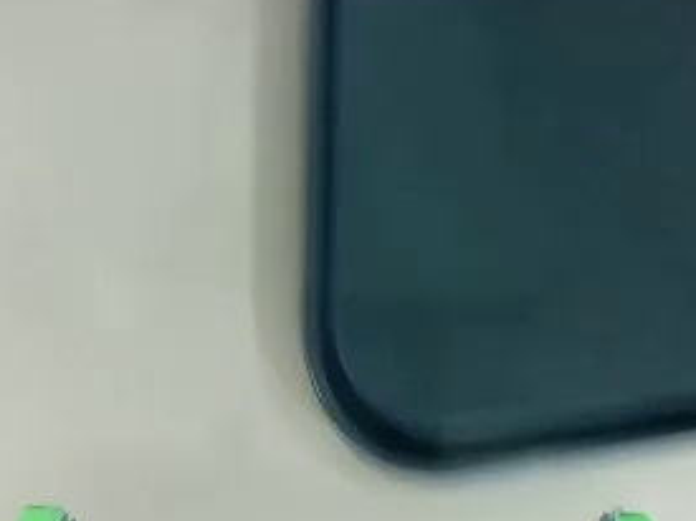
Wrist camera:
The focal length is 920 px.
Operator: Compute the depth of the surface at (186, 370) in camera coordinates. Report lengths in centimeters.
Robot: Around 29.8 cm.
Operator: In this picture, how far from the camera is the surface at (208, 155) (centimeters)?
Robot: Around 28.8 cm.
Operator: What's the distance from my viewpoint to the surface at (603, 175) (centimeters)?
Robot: Around 33.3 cm.
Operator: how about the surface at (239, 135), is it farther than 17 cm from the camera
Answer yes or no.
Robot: Yes.
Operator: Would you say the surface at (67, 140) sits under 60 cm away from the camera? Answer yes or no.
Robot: Yes.
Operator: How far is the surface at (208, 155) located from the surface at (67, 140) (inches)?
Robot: Around 1.8 in.
